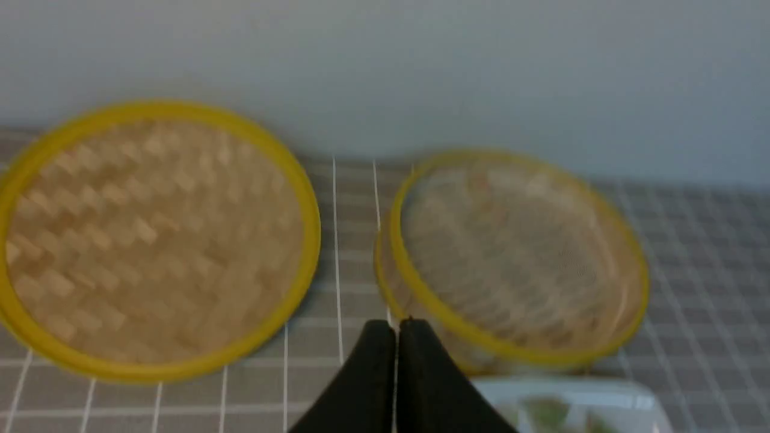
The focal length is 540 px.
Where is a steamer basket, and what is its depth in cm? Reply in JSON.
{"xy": [509, 259], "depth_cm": 49.5}
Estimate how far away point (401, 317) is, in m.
0.441
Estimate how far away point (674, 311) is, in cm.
57.0
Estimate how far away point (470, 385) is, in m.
0.087
